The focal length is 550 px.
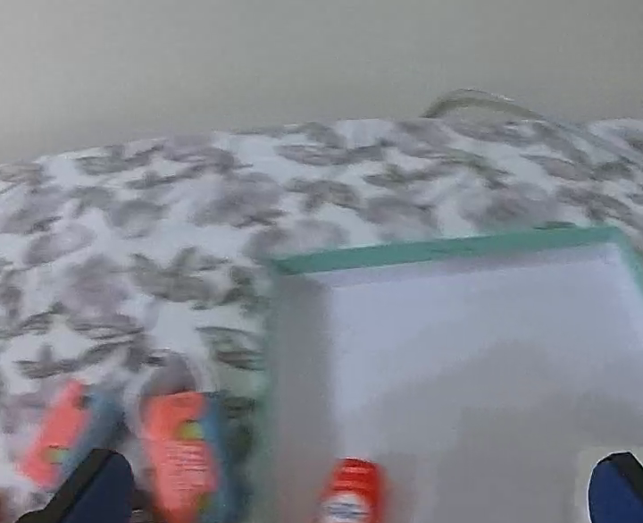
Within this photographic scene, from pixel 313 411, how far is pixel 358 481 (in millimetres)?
60

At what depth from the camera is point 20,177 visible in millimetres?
522

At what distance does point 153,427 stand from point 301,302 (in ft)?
0.421

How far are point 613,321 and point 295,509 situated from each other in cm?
22.3

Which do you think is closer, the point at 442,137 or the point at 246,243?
the point at 246,243

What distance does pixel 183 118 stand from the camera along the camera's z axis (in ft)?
1.762

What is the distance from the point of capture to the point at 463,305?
333mm

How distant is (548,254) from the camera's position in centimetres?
34.1

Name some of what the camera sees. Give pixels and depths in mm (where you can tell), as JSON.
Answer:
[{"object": "red-and-white tube", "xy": [347, 512], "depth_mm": 235}, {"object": "white charger", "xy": [580, 499]}]

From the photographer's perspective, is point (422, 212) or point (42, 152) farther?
point (42, 152)

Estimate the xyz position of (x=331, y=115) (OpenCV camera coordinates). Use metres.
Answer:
(0.009, -0.144, 0.529)

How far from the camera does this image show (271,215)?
41.9cm

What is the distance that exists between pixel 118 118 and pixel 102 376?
31.2cm

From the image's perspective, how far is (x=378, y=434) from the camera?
282 mm

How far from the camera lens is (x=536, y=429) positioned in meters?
0.269

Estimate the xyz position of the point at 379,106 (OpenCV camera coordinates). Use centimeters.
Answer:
(5.6, -15.1, 51.9)

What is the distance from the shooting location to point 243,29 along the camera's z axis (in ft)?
1.552

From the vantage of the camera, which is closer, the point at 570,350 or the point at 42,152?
the point at 570,350
